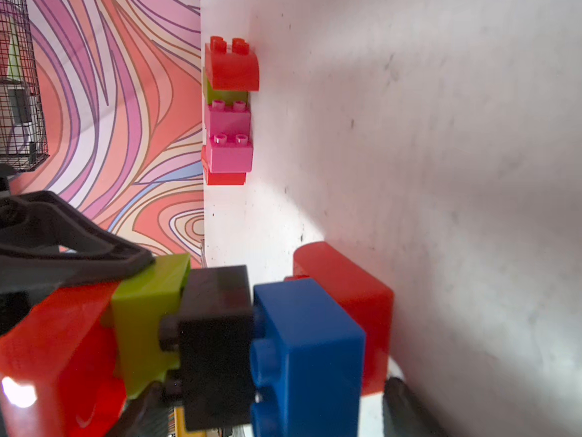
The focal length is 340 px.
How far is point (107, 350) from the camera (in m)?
0.10
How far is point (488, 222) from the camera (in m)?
0.07
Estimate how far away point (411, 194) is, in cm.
9.0
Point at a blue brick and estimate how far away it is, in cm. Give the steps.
Position in the image: (309, 345)
Endpoints: (252, 375), (361, 375)
Span in the image = 361 - 252 = 109 px
True span ≈ 2.5 cm
Depth = focal length × true span / span in the image = 340 × 2.5 / 109 = 7.8 cm
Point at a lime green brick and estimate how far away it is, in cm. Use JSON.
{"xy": [145, 299], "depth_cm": 9.8}
